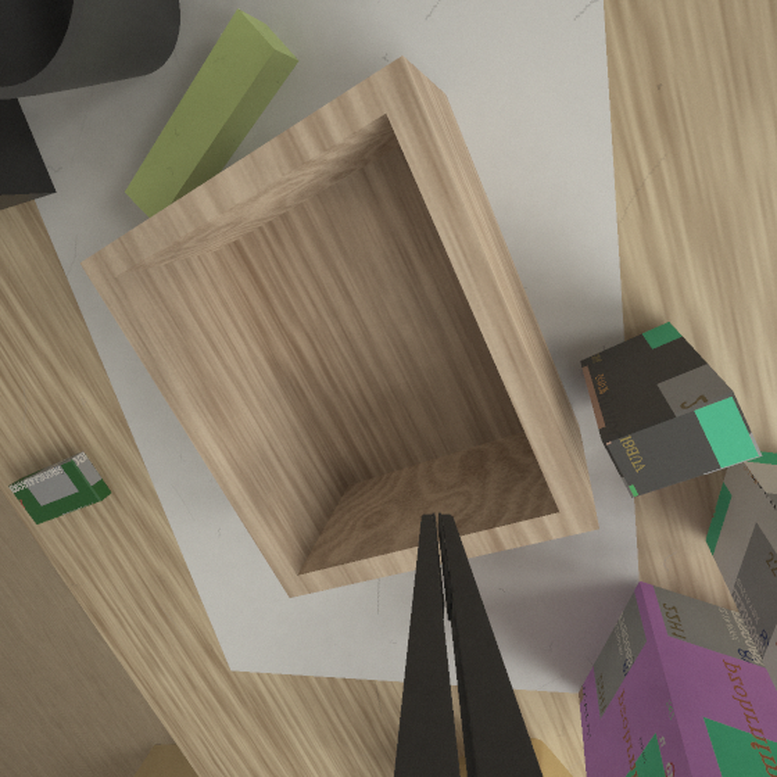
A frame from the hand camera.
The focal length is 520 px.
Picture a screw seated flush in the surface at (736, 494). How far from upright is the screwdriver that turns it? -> 90°
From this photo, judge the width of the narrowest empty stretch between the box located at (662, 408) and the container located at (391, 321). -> 0.9 centimeters
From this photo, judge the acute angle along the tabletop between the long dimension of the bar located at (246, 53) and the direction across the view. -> 45°
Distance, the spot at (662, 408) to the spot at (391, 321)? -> 10.0 centimeters
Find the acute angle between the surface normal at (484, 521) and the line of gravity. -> 90°
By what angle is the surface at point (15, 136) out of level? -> 90°
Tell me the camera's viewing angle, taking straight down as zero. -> 27°
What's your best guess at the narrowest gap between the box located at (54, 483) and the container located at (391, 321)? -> 13.0 centimeters
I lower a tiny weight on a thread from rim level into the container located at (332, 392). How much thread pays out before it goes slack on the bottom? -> 5.8 centimeters
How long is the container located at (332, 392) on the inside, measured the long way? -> 11.3 centimeters
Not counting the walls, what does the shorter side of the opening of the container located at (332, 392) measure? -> 9.2 centimeters
